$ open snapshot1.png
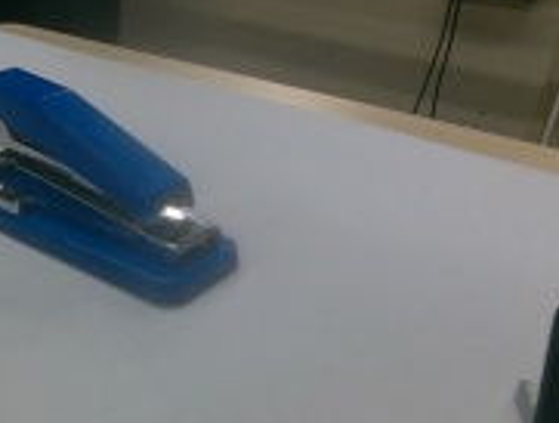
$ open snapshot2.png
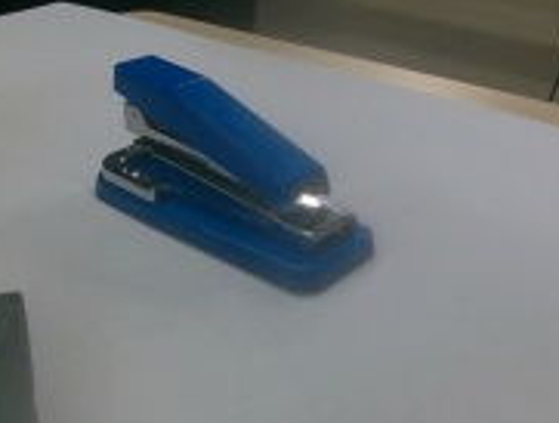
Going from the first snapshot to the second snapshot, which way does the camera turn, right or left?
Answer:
Left
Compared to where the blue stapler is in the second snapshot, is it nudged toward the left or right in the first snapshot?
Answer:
Left
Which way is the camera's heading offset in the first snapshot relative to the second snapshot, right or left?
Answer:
Right
